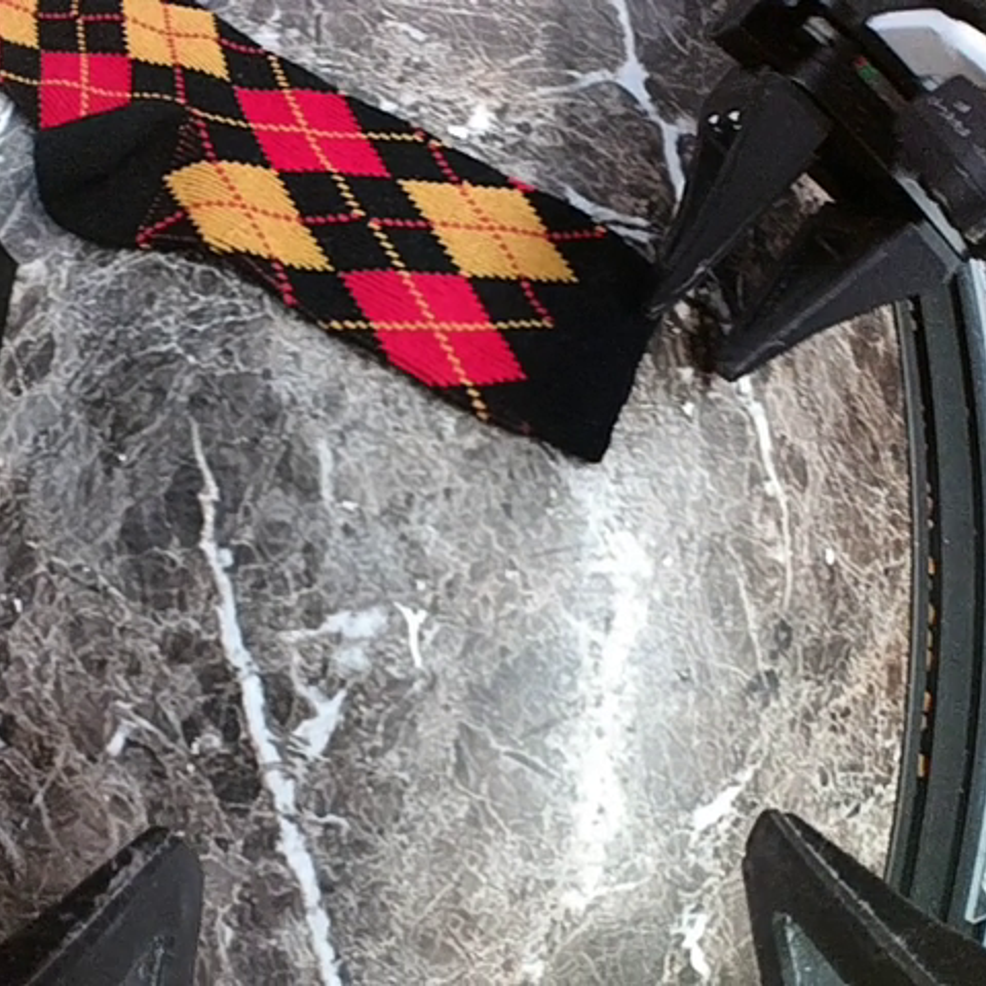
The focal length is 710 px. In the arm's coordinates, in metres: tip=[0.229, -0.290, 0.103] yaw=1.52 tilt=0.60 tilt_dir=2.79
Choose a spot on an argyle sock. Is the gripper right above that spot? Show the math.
Argyle sock: at (192, 142)
Spot straight below the gripper: (406, 750)
Offset right in the image ≈ -0.067 m
Offset up in the image ≈ 0.173 m
Image right, in the arm's axes = (cos(yaw), sin(yaw)) = (cos(1.52), sin(1.52)) = (0.051, 0.999)
Image up, in the arm's axes = (-sin(yaw), cos(yaw)) = (-0.999, 0.051)
Move = offset right × image right + offset up × image up = -0.067 × (0.051, 0.999) + 0.173 × (-0.999, 0.051) = (-0.176, -0.058) m
Target = tip + move = (0.229, -0.290) + (-0.176, -0.058) = (0.053, -0.348) m
Distance to move = √((-0.176)² + (-0.058)²) = 0.185 m
Lined up (within 0.02 m)? 0.185 ≥ 0.02, so no
